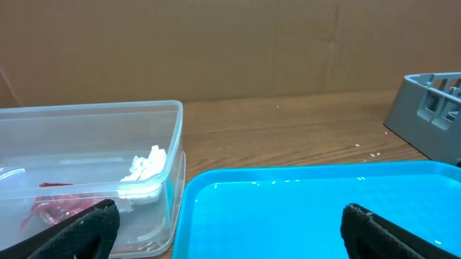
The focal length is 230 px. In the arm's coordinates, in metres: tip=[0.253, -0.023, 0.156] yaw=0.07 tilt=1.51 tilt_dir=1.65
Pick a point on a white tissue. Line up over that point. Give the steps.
White tissue: at (146, 166)
Spot straight below the gripper: below the image
Gap right in the image ~ -0.113 m
Gap up in the image ~ 0.177 m
Image right, in the arm's axes = (cos(yaw), sin(yaw)) = (cos(0.07), sin(0.07)) = (0.998, 0.070)
Image up, in the arm's axes = (-sin(yaw), cos(yaw)) = (-0.070, 0.998)
Move = gap right * image right + gap up * image up = -0.113 * (0.998, 0.070) + 0.177 * (-0.070, 0.998) = (-0.125, 0.169) m
Target = tip + move = (0.253, -0.023) + (-0.125, 0.169) = (0.128, 0.146) m
Distance to move = sqrt((-0.125)**2 + 0.169**2) = 0.210 m
Already lined up (within 0.02 m)? 0.210 >= 0.02, so no
